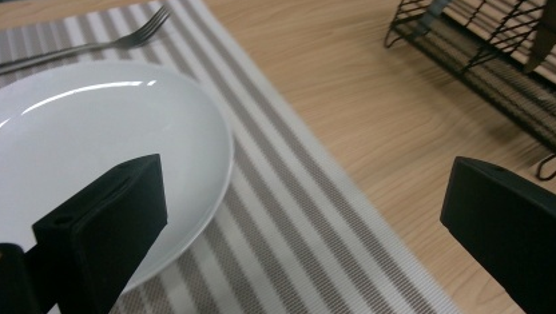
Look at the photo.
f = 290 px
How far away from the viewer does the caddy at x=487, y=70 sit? It's about 12.0 inches away.
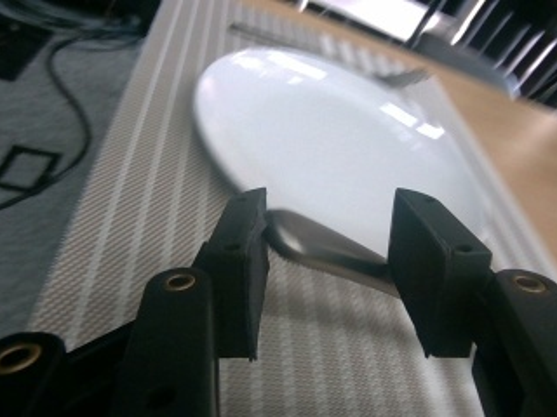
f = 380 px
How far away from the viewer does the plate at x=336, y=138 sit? It's about 10.5 inches away.
